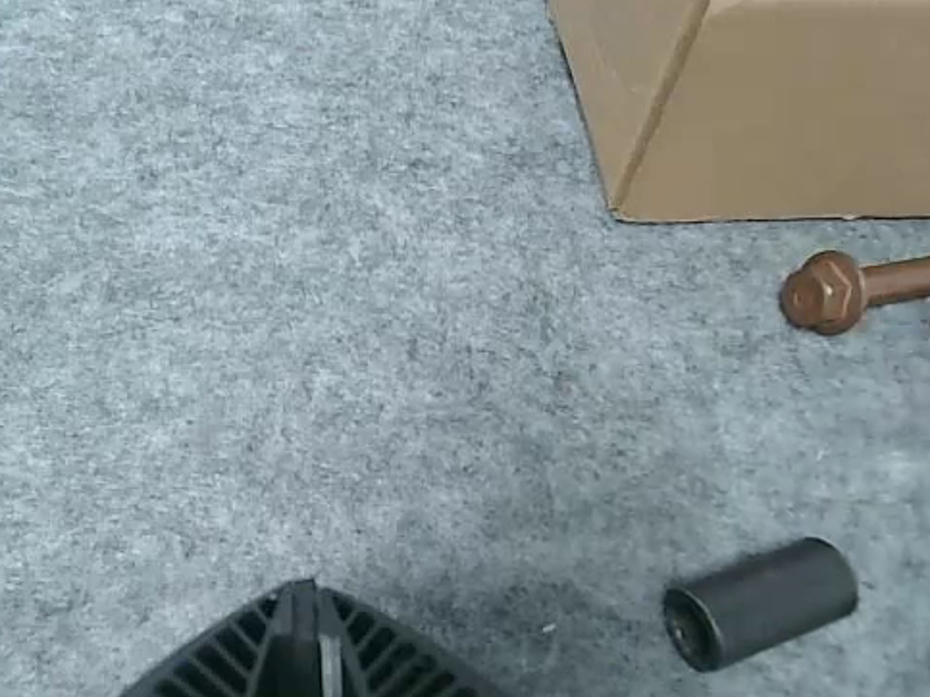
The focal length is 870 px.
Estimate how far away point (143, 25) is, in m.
0.259
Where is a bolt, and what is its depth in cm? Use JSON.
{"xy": [836, 289], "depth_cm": 21.0}
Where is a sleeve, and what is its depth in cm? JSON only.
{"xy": [759, 603], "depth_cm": 17.2}
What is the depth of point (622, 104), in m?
0.220
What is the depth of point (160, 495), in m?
0.192
